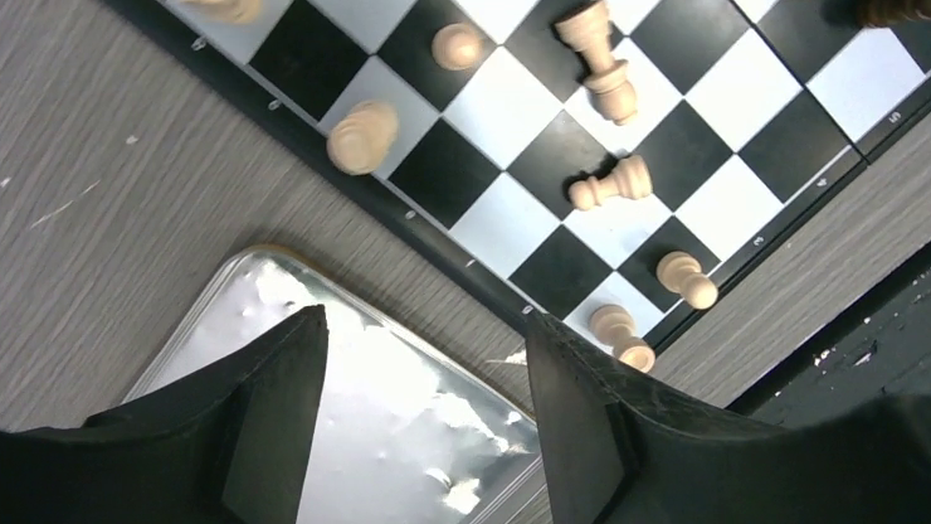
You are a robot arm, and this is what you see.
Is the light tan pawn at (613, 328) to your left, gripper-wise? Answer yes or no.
No
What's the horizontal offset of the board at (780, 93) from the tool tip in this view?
Right by 13.2 centimeters
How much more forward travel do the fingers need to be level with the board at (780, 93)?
Roughly 9.1 centimeters
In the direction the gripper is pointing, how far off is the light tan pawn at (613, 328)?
Roughly 3.5 centimeters
